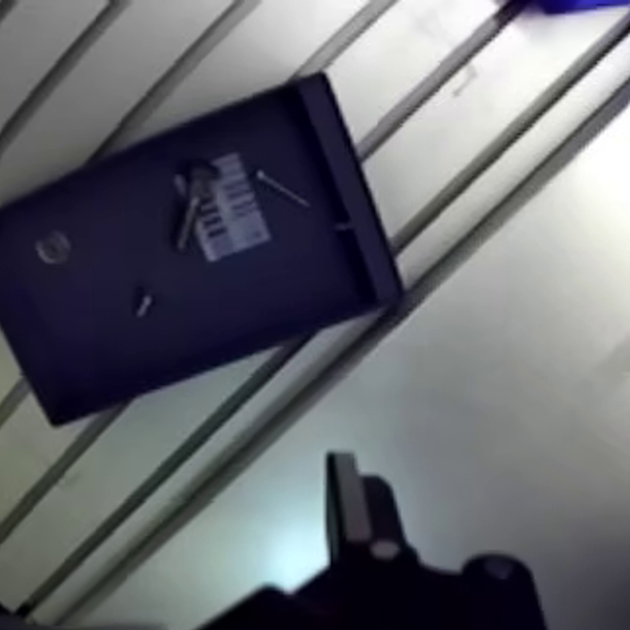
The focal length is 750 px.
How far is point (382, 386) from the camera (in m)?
0.42
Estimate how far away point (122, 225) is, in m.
0.39
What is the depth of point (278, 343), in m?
0.39
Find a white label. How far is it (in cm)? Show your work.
Pixel: (231, 220)
Edges: (197, 217), (254, 195)
Apparent span = sqrt((254 - 197)**2 + (217 - 195)**2) = 61 px
Physical span ~ 3.2 cm
Depth = focal length * physical span / apparent span = 750 * 3.2 / 61 = 39.3 cm
